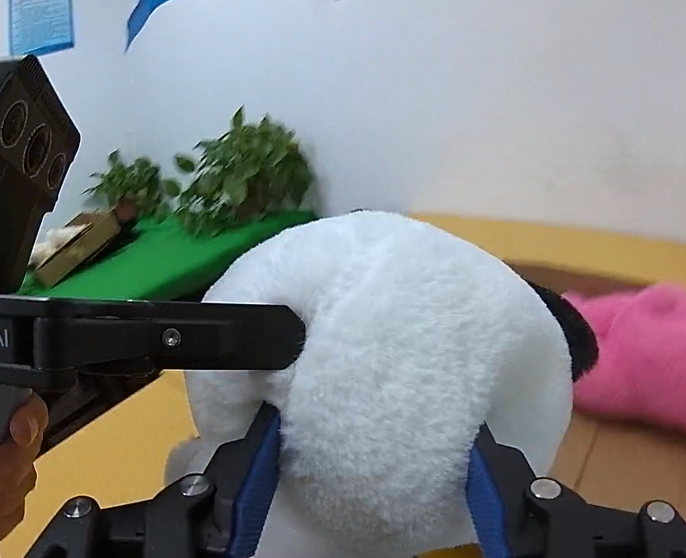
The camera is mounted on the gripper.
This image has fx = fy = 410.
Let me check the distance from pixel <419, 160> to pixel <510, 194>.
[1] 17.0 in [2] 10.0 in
2
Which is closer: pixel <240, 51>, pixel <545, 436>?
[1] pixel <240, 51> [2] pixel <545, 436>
2
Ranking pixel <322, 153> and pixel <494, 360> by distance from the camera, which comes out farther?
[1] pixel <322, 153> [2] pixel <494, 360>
1
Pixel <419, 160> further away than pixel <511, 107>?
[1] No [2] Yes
2
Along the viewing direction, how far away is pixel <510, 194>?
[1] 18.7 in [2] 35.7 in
2
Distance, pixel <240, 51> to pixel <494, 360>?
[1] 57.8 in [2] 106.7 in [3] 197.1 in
1
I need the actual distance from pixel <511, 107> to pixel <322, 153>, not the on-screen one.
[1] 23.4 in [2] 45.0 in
1
